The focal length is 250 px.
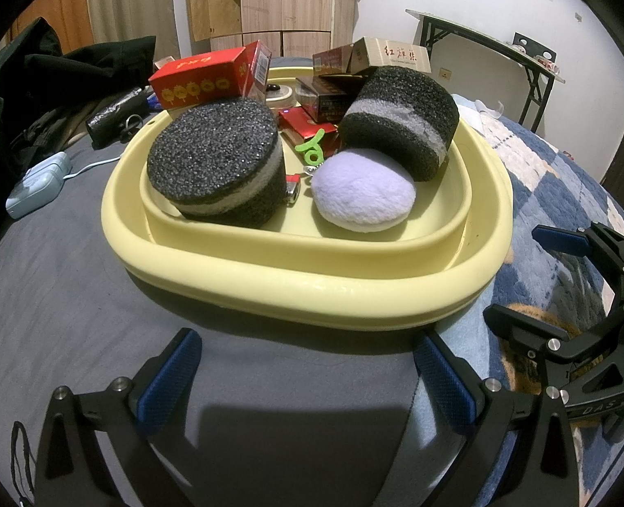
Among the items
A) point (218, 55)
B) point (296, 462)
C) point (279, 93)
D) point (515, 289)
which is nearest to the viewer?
point (296, 462)

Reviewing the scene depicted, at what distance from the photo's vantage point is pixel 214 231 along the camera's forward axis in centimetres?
10.1

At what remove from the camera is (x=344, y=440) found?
80 mm

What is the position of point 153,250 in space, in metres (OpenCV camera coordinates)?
(-0.062, -0.002, 0.085)

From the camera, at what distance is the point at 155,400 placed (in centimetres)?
6.2

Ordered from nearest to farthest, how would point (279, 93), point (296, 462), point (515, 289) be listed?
point (296, 462), point (515, 289), point (279, 93)

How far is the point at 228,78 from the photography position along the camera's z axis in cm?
10.0

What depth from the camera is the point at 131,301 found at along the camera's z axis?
4.26 inches

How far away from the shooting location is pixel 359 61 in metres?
0.128

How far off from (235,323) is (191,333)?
0.021 m

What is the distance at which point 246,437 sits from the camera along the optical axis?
7.9 centimetres

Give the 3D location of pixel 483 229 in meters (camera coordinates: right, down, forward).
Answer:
(0.091, -0.013, 0.111)

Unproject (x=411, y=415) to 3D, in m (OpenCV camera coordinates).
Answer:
(0.043, 0.069, 0.085)

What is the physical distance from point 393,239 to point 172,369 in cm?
12.5

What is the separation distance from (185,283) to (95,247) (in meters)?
0.112

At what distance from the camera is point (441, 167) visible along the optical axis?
0.152 m

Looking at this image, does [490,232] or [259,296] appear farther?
[490,232]

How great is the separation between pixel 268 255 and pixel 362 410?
0.250 ft

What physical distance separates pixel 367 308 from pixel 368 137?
95mm

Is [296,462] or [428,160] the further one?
[428,160]

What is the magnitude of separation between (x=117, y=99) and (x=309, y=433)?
379 millimetres

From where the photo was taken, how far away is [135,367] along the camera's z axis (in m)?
0.090

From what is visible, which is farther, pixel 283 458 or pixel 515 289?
pixel 515 289
